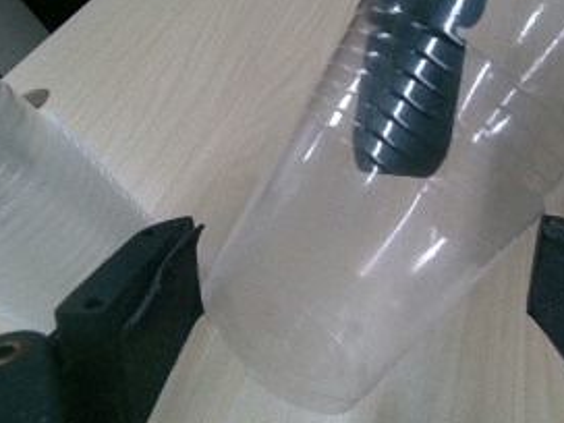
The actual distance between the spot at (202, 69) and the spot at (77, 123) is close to 109 mm.
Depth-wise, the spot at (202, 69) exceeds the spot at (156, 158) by 57 mm.
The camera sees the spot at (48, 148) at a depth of 163 mm.
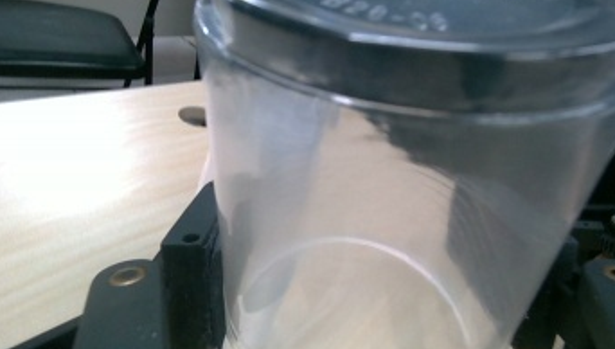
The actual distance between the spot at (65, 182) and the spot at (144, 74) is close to 854 mm.
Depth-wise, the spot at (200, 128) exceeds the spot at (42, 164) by 123 mm.
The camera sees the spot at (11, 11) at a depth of 1050 mm.
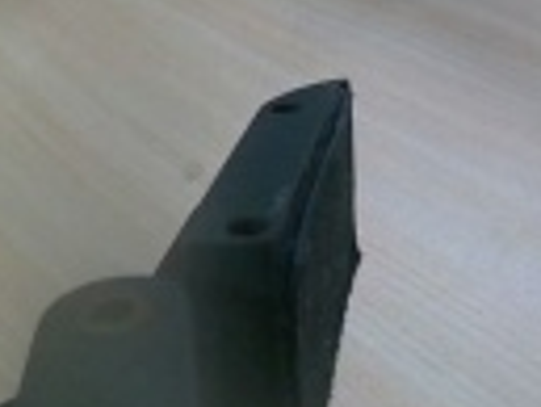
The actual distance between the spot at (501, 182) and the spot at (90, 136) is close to 126 mm.
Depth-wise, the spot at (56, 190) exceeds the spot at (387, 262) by 61 mm.
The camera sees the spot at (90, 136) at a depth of 276 mm.
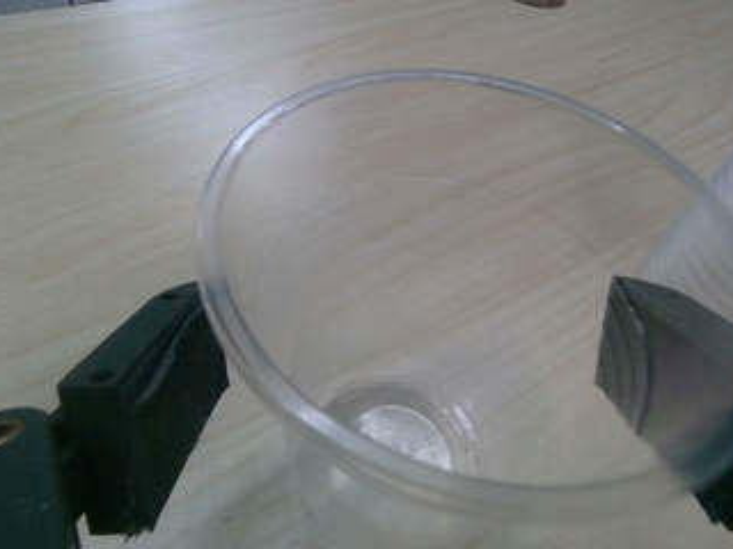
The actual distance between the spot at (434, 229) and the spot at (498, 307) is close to 40 mm.
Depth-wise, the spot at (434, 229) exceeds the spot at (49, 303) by 38 mm.
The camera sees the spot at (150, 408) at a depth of 69 mm.
